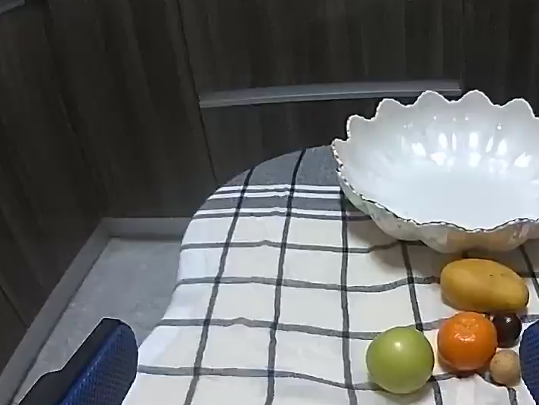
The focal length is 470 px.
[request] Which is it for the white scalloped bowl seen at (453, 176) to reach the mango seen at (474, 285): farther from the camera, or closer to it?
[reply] closer
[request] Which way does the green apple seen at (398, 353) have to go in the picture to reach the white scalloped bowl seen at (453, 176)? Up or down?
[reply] up
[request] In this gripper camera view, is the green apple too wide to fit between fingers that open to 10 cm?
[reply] Nope
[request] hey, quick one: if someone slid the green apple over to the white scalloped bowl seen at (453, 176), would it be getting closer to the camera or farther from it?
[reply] farther
